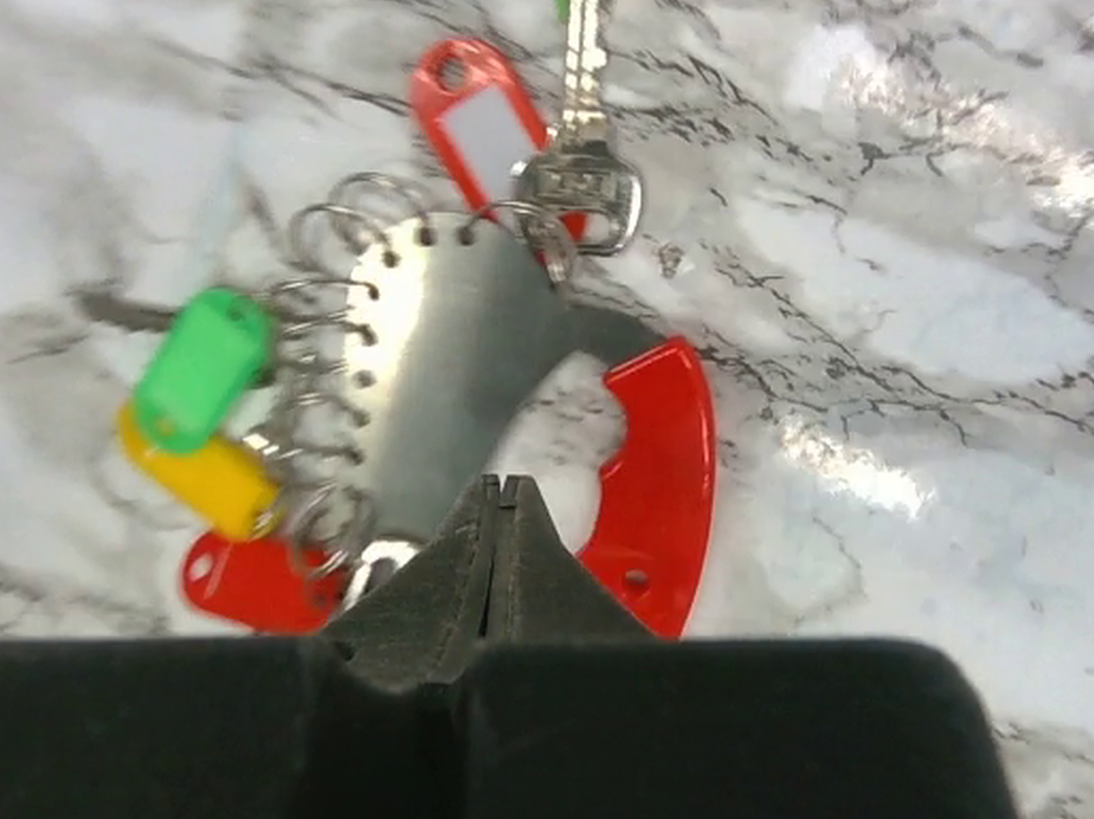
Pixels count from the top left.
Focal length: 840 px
(1) Seen from the camera, which direction should I sweep my arm to get from the bare silver key at (577, 173) over to the green-headed key at (213, 354): left or right?
Solution: left
(2) Scanning the image column by column from right to left, which do you reach first, the green-headed key at (213, 354) or the bare silver key at (577, 173)?
Solution: the bare silver key
